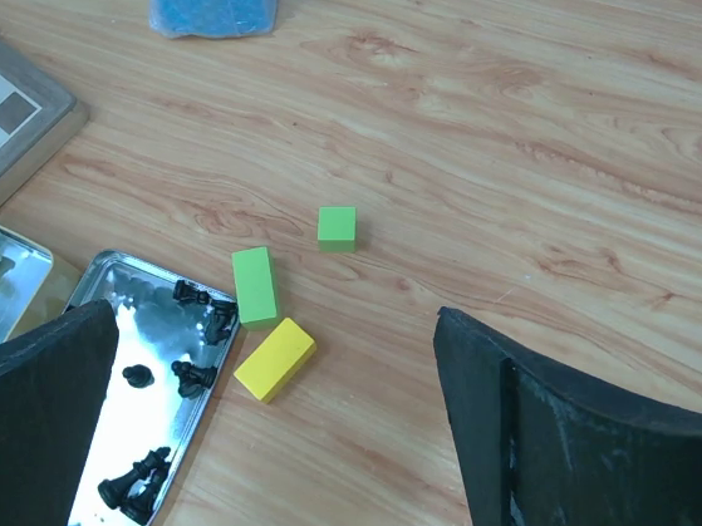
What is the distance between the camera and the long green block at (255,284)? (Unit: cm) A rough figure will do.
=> It's about 35 centimeters away.
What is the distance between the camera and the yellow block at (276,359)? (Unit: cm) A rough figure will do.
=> It's about 33 centimeters away.
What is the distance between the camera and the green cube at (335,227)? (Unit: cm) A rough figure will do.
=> It's about 36 centimeters away.
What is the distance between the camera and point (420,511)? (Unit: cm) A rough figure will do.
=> It's about 33 centimeters away.
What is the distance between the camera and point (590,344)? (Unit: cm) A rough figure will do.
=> It's about 36 centimeters away.
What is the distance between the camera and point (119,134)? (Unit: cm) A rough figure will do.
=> It's about 42 centimeters away.
